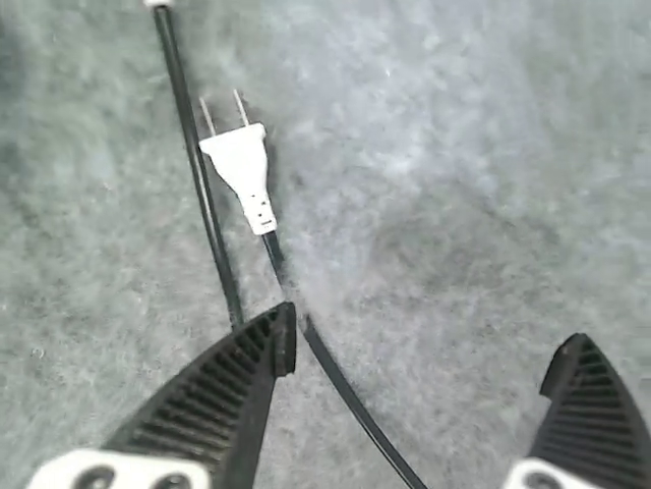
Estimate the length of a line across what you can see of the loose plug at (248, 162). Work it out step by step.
Real size ≈ 1.9 cm
Opposite edges: (214, 167), (267, 160)
Apparent size = √((267 − 214)² + (167 − 160)²) = 53 px
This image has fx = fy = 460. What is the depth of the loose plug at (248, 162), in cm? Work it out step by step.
Depth = focal length × real size ÷ apparent size = 460 × 1.9 ÷ 53 = 16.5 cm
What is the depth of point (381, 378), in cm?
19.2
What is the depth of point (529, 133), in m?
0.184
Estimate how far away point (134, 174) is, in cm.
17.2
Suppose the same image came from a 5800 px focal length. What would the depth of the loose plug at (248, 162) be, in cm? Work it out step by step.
Depth = focal length × real size ÷ apparent size = 5800 × 1.9 ÷ 53 = 207.9 cm
